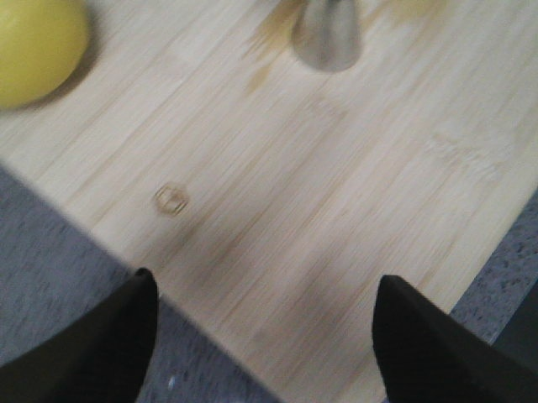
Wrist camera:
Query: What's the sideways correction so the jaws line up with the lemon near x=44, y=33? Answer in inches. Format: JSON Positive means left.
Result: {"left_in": 3.8}
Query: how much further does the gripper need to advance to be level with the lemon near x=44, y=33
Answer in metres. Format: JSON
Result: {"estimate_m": 0.097}
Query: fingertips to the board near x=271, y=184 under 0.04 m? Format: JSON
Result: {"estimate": false}
